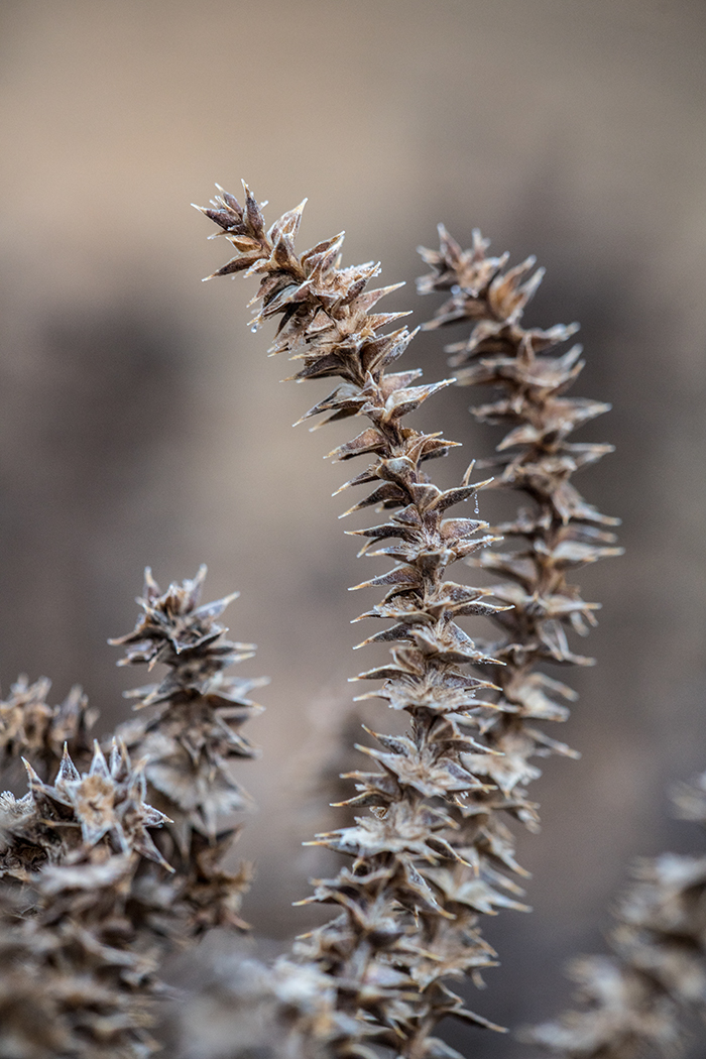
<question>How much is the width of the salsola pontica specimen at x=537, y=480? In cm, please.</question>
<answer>1.5</answer>
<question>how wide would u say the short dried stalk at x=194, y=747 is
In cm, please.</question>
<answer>1.3</answer>
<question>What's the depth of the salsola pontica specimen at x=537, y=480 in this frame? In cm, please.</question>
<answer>11.9</answer>
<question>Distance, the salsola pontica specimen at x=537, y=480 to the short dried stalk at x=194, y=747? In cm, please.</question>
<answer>5.0</answer>
